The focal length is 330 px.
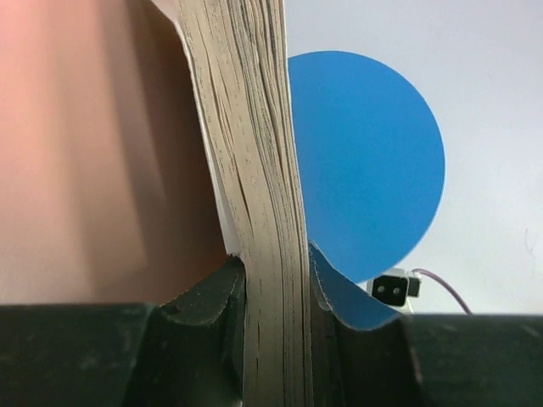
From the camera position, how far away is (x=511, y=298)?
65.7 cm

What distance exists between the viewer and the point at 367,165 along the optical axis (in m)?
0.268

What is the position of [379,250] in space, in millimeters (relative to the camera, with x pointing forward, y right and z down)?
(268, 84, 38)

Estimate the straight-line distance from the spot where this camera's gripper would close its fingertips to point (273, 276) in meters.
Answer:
0.038

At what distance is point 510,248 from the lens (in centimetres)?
62.7

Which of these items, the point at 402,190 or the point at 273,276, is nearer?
the point at 273,276

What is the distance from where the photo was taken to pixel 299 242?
113 mm

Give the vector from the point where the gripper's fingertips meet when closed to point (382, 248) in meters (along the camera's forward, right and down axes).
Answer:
(0.118, 0.085, 0.017)

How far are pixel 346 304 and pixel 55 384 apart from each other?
6.0 centimetres

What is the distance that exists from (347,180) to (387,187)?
3.2cm

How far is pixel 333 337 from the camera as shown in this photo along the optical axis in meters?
0.064

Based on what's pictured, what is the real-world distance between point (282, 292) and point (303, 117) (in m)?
0.196

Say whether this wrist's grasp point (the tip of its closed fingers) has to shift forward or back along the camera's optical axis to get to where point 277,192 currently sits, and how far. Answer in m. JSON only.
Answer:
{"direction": "back", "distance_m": 0.039}

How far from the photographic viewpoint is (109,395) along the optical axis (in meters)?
0.031

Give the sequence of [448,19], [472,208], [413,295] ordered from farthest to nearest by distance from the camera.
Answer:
1. [472,208]
2. [448,19]
3. [413,295]

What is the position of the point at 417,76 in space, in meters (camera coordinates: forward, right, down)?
(0.578, 0.248, -0.224)

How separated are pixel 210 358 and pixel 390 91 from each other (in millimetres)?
254

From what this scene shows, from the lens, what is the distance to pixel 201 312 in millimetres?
71

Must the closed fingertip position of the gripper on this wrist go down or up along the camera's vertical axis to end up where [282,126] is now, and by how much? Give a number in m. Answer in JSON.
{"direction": "up", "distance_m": 0.045}

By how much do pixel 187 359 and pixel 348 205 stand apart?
0.769 ft

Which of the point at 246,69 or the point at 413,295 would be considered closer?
the point at 246,69

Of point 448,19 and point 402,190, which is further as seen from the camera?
point 448,19

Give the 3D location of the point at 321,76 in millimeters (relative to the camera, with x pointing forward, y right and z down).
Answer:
(273, 38, -105)

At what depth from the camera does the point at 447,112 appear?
581 mm

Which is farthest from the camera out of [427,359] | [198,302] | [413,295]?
[413,295]

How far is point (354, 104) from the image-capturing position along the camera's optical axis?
26.8 cm

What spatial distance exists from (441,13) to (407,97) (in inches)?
16.46
